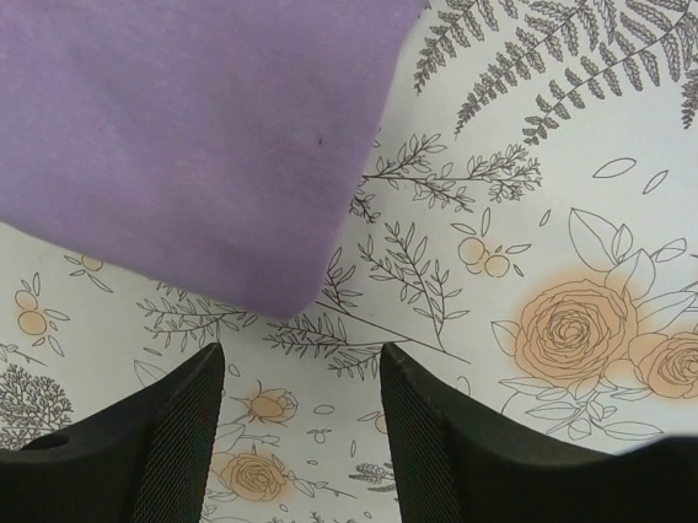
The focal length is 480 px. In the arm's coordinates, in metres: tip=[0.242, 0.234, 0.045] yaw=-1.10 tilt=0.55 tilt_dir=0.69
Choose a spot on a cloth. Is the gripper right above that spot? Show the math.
Cloth: pixel (180, 139)
Where the gripper would land: (314, 314)
Offset right in the image ≈ -0.045 m
Offset up in the image ≈ 0.063 m
Image right, in the arm's axes = (cos(yaw), sin(yaw)) = (cos(-1.10), sin(-1.10)) = (0.454, -0.891)
Image up, in the arm's axes = (-sin(yaw), cos(yaw)) = (0.891, 0.454)
Move = offset right × image right + offset up × image up = -0.045 × (0.454, -0.891) + 0.063 × (0.891, 0.454) = (0.036, 0.069) m
Goal = tip + move = (0.242, 0.234) + (0.036, 0.069) = (0.278, 0.303) m
Distance to move = √(0.036² + 0.069²) = 0.078 m
Lined up (within 0.02 m)? 0.078 ≥ 0.02, so no
